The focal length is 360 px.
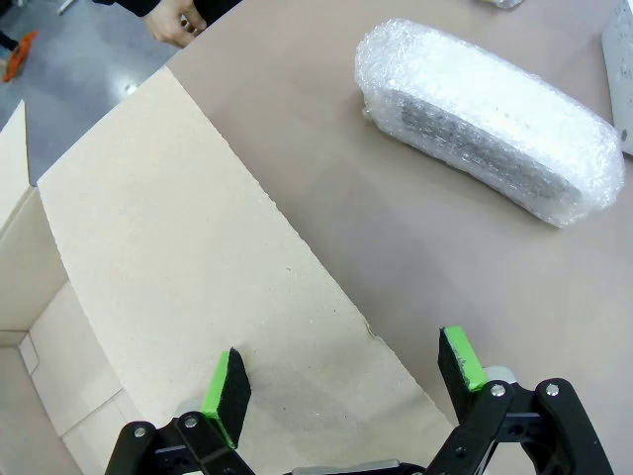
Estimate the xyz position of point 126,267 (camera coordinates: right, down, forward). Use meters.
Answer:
(-0.095, 0.013, 0.161)

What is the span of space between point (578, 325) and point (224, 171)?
0.255 meters

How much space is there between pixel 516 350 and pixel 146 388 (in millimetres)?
233

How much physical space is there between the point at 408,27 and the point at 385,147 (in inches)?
3.68

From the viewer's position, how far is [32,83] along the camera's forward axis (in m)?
1.738

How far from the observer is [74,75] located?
1.617 metres

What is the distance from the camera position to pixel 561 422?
0.218 ft

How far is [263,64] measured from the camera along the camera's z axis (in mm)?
284

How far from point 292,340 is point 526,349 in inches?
7.04

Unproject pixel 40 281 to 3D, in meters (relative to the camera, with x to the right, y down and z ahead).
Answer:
(-0.263, 0.039, 0.268)

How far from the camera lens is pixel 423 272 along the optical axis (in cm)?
23.7

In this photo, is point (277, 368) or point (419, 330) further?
point (419, 330)

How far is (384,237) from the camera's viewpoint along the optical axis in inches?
9.65

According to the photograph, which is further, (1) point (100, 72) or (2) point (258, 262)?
(1) point (100, 72)

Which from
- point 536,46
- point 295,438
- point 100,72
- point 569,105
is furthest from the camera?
point 100,72

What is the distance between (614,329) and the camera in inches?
7.80

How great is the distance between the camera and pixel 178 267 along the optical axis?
0.503 feet

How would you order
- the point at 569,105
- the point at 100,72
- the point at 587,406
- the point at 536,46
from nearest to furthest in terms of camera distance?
the point at 569,105, the point at 587,406, the point at 536,46, the point at 100,72

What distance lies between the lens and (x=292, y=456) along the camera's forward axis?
0.133 metres

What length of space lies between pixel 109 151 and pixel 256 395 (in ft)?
0.489

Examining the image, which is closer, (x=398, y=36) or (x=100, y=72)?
(x=398, y=36)

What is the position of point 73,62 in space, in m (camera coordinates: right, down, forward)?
(-1.490, -1.094, 1.644)

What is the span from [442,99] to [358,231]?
0.110m
